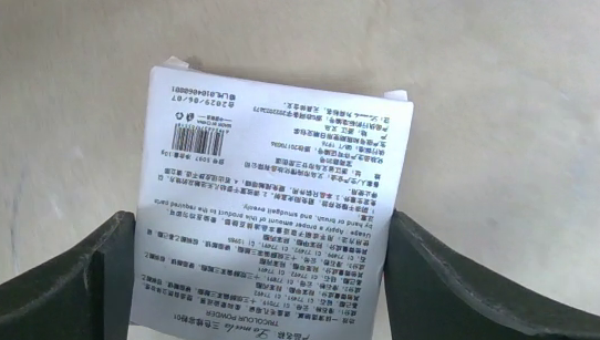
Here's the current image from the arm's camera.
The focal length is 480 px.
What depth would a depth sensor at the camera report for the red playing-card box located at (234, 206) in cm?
This photo doesn't show any red playing-card box.
Locate the white square box with one point.
(277, 199)
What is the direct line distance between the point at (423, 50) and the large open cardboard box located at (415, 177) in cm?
I can't answer that: there isn't a large open cardboard box in the photo.
